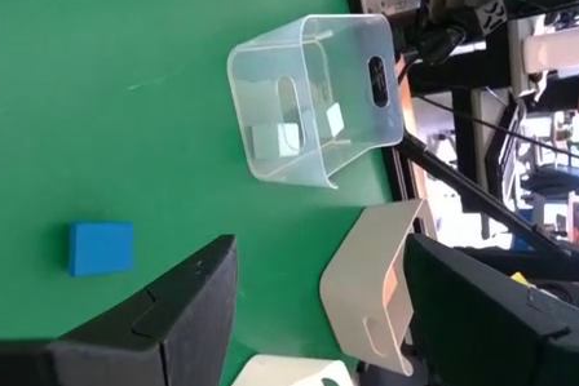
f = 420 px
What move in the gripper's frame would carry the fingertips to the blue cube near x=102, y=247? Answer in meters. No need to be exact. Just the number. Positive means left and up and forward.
0.11, -0.06, 0.11

